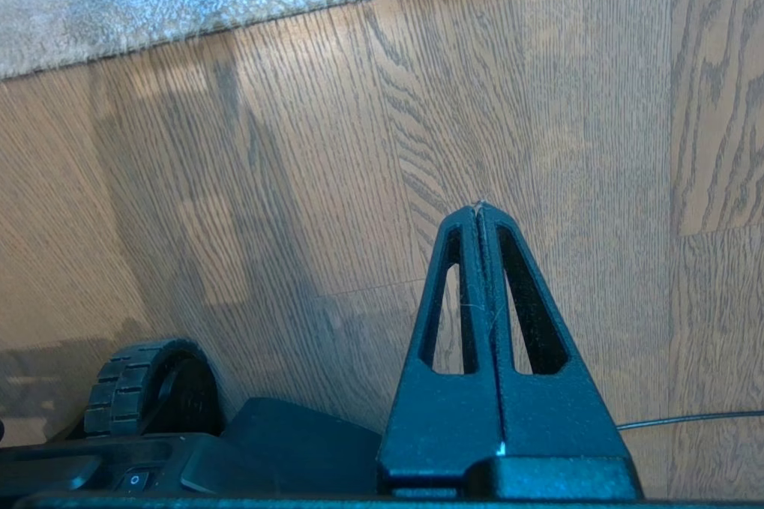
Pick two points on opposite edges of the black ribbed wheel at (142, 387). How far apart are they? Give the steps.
True size ≈ 12.2 cm
Endpoints: (92, 388), (215, 386)
Apparent size = √((215 − 92)² + (388 − 386)²) = 123 px
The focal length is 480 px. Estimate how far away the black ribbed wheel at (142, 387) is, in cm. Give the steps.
Depth = focal length × true size ÷ apparent size = 480 × 12.2 ÷ 123 = 47.6 cm
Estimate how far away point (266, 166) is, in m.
0.463
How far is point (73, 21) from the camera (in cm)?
40.0
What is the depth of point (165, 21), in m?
0.401
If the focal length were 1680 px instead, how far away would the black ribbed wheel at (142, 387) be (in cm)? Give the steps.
Depth = focal length × true size ÷ apparent size = 1680 × 12.2 ÷ 123 = 166.6 cm
